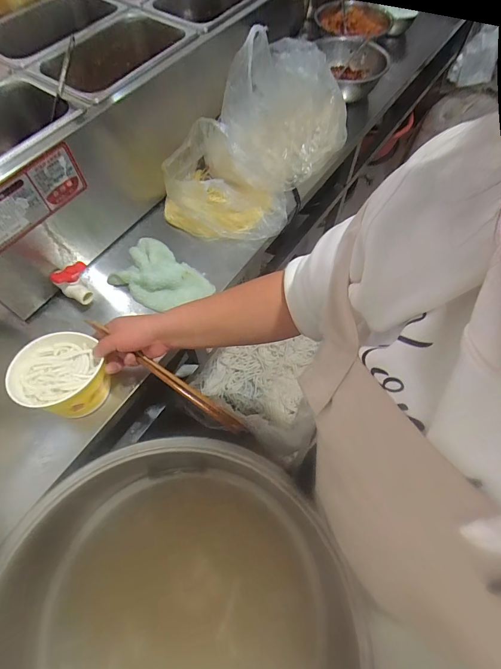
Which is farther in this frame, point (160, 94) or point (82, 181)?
point (160, 94)

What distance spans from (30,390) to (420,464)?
0.49 meters

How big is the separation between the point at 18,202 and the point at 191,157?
29.5 centimetres

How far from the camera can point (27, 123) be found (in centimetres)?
58.8

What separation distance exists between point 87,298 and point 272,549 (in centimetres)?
52.9

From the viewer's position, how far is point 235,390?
981 mm

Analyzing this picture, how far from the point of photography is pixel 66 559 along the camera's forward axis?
566 mm

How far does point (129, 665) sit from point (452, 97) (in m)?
2.02

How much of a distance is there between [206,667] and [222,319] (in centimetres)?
52.6

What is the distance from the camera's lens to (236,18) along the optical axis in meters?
0.64

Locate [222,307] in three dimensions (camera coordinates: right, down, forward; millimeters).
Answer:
(-36, -35, 449)

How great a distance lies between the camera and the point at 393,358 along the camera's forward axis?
21.9cm

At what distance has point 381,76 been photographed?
0.83m

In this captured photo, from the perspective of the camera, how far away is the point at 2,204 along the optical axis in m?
0.47

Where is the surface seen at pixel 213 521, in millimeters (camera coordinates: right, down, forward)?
(-64, 327, 615)

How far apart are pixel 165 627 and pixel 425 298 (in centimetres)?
63.8

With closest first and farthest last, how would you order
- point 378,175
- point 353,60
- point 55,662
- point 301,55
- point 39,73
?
point 55,662 < point 39,73 < point 301,55 < point 353,60 < point 378,175

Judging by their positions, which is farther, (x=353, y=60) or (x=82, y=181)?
(x=353, y=60)

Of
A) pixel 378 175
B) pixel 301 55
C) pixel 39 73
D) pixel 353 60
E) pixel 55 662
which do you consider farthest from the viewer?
pixel 378 175

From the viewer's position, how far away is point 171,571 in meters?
0.59

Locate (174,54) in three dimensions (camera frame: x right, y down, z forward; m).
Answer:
(-0.124, -0.456, 0.571)

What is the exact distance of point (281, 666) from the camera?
0.52m

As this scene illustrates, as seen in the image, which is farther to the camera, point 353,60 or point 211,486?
point 353,60
